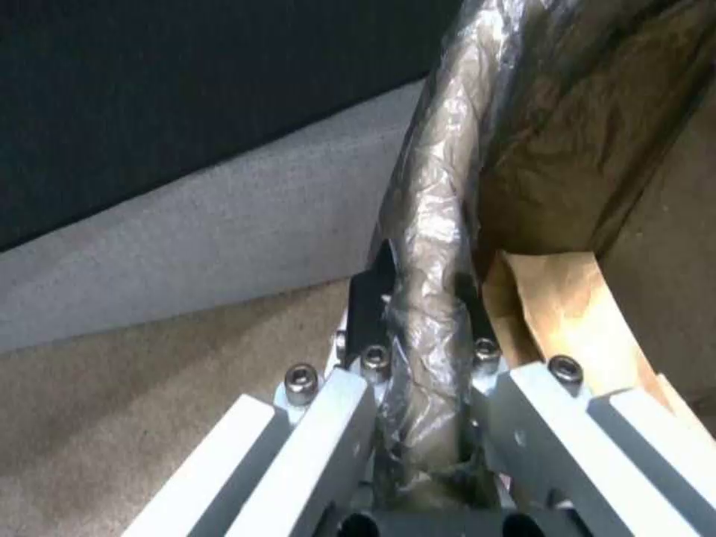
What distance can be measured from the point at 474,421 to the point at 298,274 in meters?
0.32

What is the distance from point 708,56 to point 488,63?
0.442ft

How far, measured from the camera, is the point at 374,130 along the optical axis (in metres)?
0.30

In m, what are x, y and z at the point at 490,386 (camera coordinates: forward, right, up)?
(0.092, 0.035, -0.022)

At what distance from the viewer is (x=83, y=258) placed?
29.9 centimetres

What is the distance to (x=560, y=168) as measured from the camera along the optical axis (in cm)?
20.7

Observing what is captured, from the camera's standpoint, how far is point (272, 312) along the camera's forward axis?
0.41 m

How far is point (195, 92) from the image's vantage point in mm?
217

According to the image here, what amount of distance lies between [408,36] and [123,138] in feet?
0.66

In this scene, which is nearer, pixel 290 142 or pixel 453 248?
pixel 453 248

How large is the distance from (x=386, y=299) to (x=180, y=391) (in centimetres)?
32.8

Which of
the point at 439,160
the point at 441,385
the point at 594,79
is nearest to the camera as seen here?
the point at 441,385

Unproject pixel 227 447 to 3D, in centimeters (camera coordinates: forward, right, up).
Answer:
(7.2, -2.5, -2.6)

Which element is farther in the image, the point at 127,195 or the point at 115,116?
the point at 127,195

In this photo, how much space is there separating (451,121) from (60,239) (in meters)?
0.30

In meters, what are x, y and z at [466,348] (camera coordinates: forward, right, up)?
(0.097, 0.030, -0.015)

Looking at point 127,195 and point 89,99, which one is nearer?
point 89,99

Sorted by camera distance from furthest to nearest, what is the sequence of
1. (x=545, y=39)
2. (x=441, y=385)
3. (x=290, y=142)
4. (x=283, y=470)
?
(x=290, y=142), (x=545, y=39), (x=441, y=385), (x=283, y=470)

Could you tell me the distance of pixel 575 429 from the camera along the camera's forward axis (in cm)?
7.0

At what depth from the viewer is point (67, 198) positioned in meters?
0.22

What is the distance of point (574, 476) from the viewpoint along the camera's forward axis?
65mm

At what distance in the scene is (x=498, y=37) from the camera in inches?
4.84

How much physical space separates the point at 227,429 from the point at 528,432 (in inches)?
2.51
